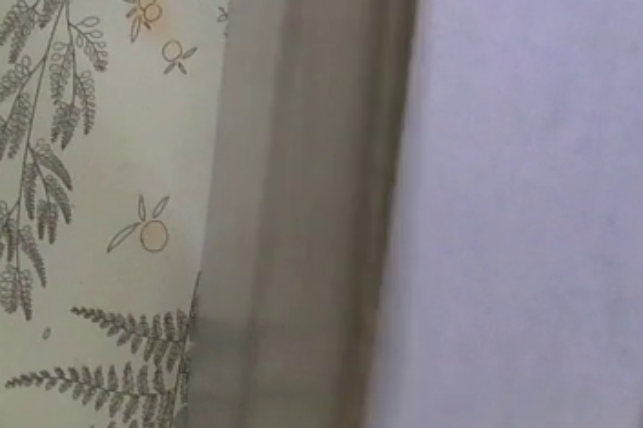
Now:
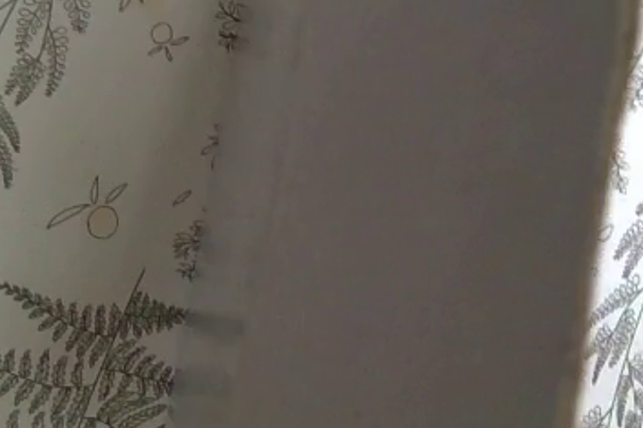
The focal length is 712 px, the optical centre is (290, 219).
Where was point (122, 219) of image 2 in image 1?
[171, 229]
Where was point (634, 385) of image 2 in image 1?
out of view
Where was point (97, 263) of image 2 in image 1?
[156, 274]
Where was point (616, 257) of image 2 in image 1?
out of view
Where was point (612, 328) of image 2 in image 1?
out of view
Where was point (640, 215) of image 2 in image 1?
out of view
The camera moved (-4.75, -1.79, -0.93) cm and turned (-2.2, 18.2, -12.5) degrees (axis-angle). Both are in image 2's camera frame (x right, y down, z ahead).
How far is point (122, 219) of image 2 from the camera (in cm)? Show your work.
Same point in image 1: (171, 229)
Lens distortion: small
Without the rotation = (171, 229) rotated by (2.2, -18.2, 12.5) degrees = (-78, 146)
Parallax in x = -78 − 122 = -200 px
Pixels from centre = -78 − 290 = -368 px
Depth = (focal length × move right − pixels from centre × move ahead) ÷ parallax = (712 × (-4.75) − (-368) × (-0.93)) ÷ (-200) = (-3382 − 342.24) ÷ (-200) = -3724.24 ÷ (-200) = 18.6 cm
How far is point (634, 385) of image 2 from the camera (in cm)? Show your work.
Same point in image 1: out of view, so can't triangulate
Depth ≈ 21.9 cm
